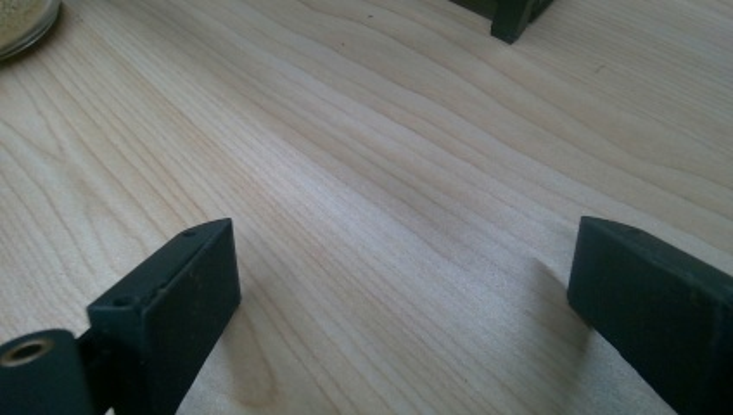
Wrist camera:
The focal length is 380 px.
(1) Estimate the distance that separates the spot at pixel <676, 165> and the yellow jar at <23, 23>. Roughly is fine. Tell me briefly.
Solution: Roughly 21 cm in a straight line.
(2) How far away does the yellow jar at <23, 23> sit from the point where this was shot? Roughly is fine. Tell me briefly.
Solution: It's 12 cm away.
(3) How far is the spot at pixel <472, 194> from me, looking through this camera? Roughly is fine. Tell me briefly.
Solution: The depth is 10 cm.
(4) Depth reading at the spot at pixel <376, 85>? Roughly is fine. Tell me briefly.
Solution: 12 cm, roughly.
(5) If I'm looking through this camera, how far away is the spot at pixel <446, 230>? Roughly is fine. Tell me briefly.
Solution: The camera is 9 cm from the spot at pixel <446, 230>.
